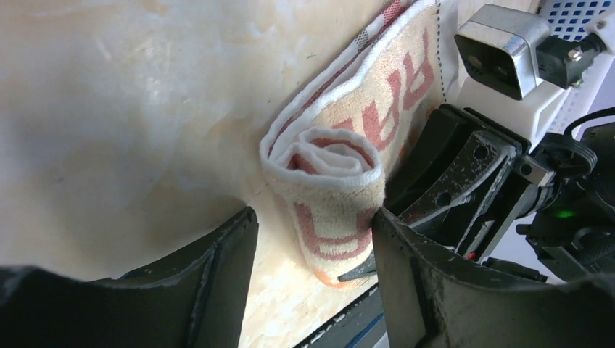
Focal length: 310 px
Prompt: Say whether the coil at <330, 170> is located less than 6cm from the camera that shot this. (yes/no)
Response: No

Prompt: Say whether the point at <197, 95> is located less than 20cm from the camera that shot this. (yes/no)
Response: Yes

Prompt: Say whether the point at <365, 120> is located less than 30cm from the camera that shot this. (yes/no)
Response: Yes

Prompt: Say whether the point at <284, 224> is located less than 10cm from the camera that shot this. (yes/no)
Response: No

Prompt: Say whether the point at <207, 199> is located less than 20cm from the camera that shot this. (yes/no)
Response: Yes

